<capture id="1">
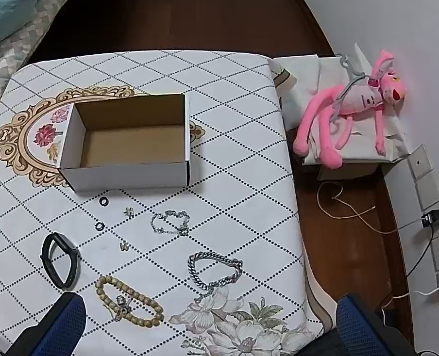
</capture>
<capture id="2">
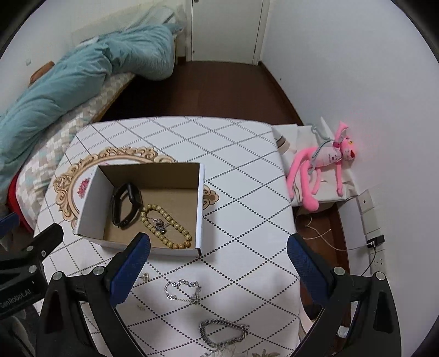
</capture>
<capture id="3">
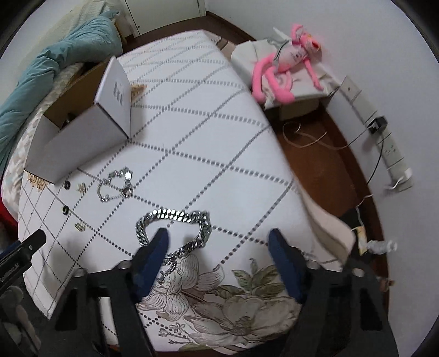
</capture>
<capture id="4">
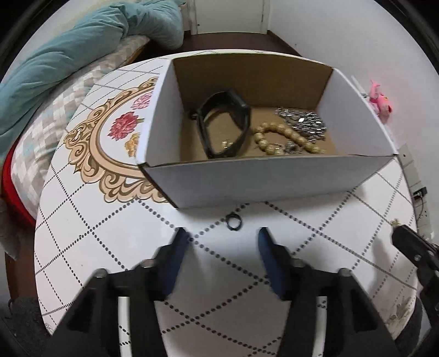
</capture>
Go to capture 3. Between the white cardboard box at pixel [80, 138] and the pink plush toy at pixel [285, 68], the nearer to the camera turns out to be the white cardboard box.
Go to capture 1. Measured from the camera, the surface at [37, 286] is 35 cm away.
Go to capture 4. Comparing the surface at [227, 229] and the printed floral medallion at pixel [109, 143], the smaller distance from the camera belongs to the surface at [227, 229].
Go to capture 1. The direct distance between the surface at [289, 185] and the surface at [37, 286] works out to 41 cm.
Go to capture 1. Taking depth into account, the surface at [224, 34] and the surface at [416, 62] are 92 cm apart.
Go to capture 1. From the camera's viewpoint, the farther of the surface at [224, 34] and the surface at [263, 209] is the surface at [224, 34].
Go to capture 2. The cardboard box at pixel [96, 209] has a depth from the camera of 22 cm.
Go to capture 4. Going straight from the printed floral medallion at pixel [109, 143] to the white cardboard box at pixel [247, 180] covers 18 cm.
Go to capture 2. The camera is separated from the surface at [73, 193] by 27 cm.
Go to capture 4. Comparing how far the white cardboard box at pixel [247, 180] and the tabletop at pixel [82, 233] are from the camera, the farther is the tabletop.
